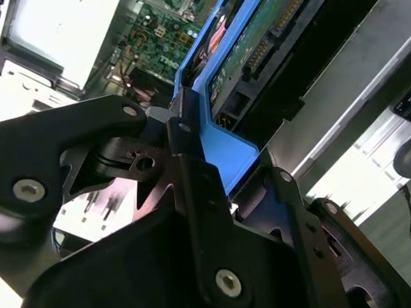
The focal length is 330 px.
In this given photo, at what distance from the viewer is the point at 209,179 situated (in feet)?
0.301

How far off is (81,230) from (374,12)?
59.5cm

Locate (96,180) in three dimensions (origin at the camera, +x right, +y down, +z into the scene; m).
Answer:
(-0.034, 0.008, 0.101)

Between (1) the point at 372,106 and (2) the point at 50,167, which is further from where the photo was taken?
(1) the point at 372,106

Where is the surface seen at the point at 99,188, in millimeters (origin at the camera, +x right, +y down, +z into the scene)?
(-34, 11, 104)

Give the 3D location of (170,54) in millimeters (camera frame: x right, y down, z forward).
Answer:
(-47, -133, 438)

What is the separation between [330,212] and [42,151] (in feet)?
0.315

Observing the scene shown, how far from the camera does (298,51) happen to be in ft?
0.401

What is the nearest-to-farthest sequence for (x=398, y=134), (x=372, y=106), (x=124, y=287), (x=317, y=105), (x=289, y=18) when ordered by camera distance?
(x=124, y=287)
(x=289, y=18)
(x=372, y=106)
(x=317, y=105)
(x=398, y=134)

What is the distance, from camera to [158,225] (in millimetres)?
79

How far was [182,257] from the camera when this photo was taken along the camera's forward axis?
0.072m

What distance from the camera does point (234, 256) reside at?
7.3 cm

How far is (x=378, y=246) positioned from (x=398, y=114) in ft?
5.449

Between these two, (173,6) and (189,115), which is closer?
(189,115)

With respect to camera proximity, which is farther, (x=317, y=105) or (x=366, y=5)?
(x=317, y=105)

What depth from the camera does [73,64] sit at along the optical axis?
0.301 metres

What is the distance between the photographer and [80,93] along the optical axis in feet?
1.037

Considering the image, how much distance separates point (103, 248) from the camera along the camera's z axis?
0.067m

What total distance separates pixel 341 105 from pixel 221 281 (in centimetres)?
31.6

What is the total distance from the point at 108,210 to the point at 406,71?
48.0cm

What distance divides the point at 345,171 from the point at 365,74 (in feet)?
0.882

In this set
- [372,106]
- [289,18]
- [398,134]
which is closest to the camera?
[289,18]

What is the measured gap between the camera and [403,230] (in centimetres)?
182.7
